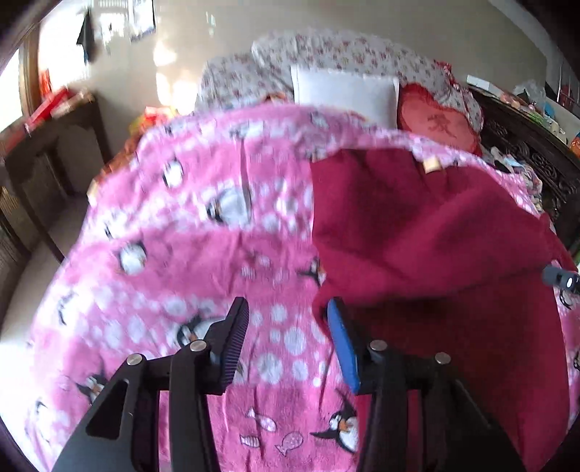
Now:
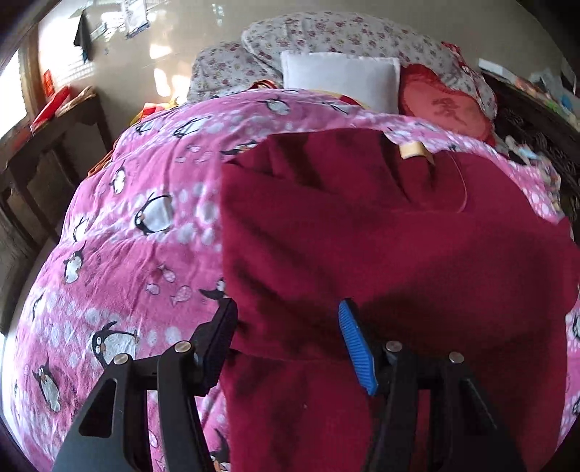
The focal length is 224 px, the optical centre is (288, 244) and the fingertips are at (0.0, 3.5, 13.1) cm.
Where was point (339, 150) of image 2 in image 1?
[390, 163]
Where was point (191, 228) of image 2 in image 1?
[275, 219]
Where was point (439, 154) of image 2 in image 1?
[449, 168]
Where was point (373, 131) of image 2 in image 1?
[405, 151]
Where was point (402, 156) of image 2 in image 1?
[426, 170]
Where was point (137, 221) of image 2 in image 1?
[211, 212]
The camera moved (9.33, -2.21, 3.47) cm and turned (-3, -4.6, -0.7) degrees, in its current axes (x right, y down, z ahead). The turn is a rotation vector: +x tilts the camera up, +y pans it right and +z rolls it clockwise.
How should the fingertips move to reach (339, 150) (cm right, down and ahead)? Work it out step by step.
Match in image 1: (390, 163)
Lens distortion: too large to triangulate
Depth by eye ≈ 18.2 cm
Right of the camera ≈ 4.5 cm
Down from the camera ≈ -8.2 cm
Offset = (right, down, depth) − fingertips = (4.5, -8.2, 18.2) − (0.0, 3.5, 13.1) = (4.5, -11.7, 5.1) cm
Between the fingers? no
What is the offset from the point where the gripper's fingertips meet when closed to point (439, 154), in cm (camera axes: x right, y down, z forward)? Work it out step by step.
Match in image 1: (449, 168)
Lens distortion: too large to triangulate
Depth by eye ≈ 20.1 cm
Right of the camera ≈ 17.5 cm
Down from the camera ≈ -10.4 cm
Offset = (right, down, depth) − fingertips = (17.5, -10.4, 20.1) − (0.0, 3.5, 13.1) = (17.5, -13.9, 7.0) cm
Between the fingers? no
